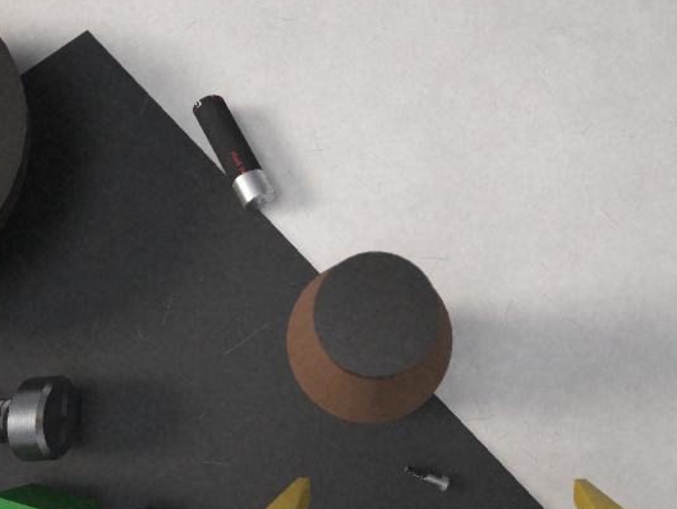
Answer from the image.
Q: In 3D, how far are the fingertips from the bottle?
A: 3.1 inches in a straight line.
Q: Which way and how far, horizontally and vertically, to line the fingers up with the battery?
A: The move is 4.1 inches left and 4.4 inches up.
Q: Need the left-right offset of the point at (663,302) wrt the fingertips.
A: Approximately 5.3 inches right.
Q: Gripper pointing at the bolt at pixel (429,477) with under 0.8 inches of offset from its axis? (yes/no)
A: no
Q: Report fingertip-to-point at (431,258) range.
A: About 5.8 inches from the point at (431,258).
